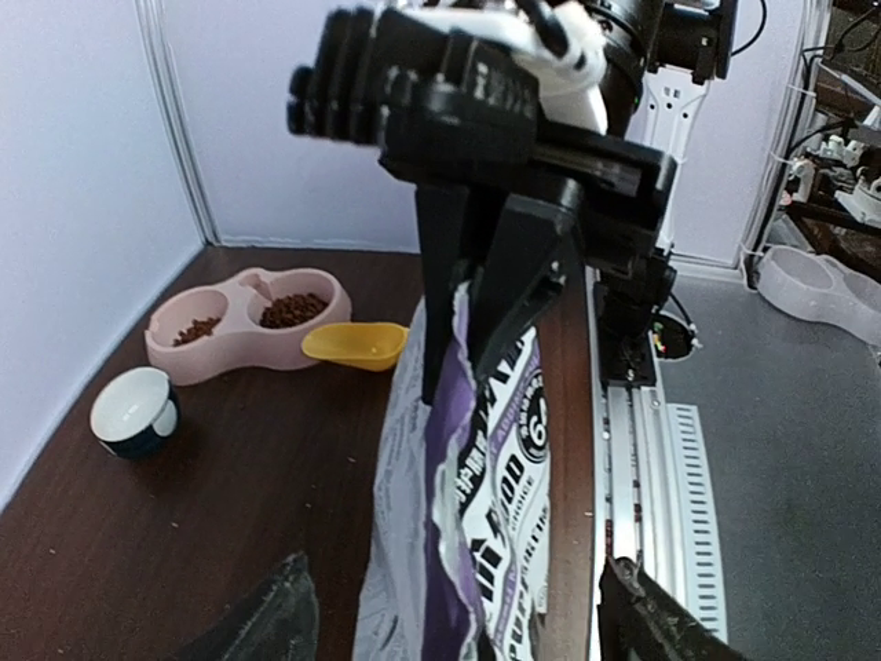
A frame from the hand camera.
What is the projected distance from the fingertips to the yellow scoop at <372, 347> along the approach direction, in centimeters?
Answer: Around 41.6cm.
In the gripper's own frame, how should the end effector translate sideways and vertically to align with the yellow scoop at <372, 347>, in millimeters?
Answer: 98mm to the left, then 134mm down.
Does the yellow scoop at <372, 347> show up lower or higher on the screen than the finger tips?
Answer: Higher.
